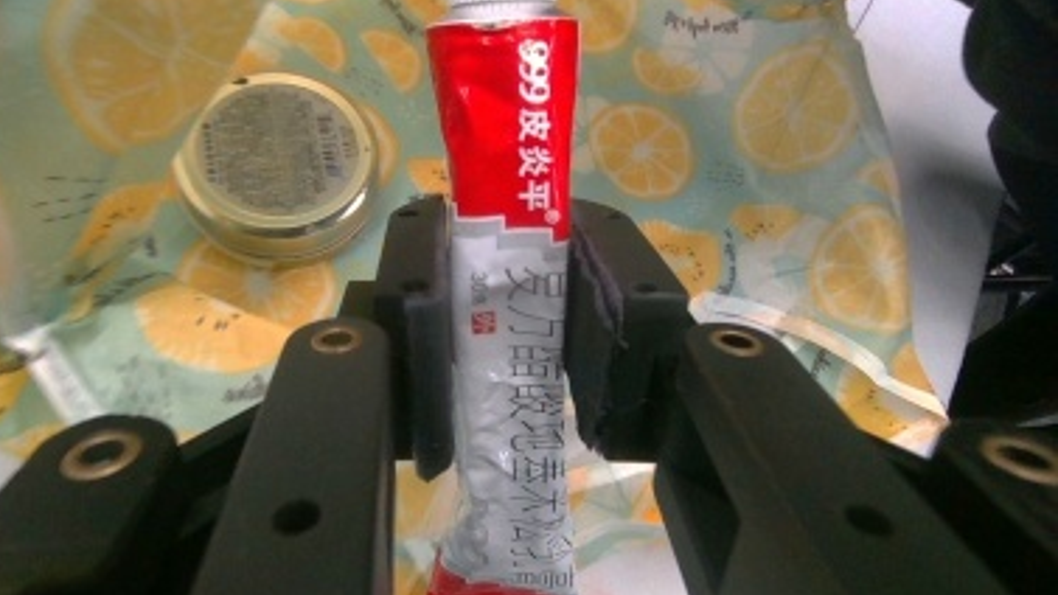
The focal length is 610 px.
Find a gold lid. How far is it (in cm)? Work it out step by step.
Position in the image: (273, 166)
Opposite edges: (213, 238), (350, 101)
Apparent span = sqrt((350 - 213)^2 + (238 - 101)^2) = 194 px
Physical span: about 6.8 cm
Distance = focal length * physical span / apparent span = 610 * 6.8 / 194 = 21.4 cm
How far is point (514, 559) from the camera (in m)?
0.108
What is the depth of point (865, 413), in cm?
23.5
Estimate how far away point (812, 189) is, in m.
0.247
